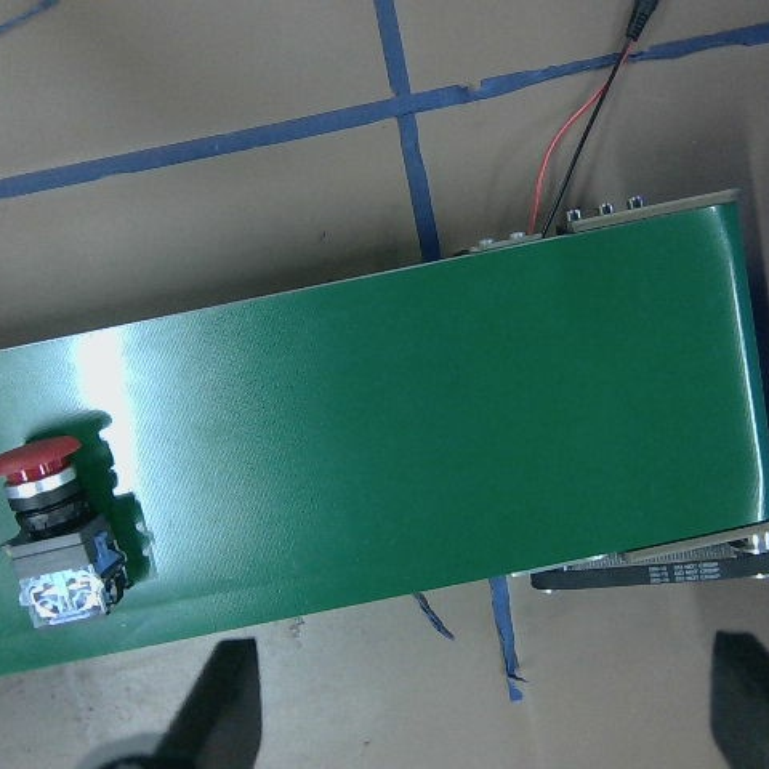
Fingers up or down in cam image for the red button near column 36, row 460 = up
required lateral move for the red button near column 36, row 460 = left
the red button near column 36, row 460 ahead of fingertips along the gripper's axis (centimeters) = 16.2
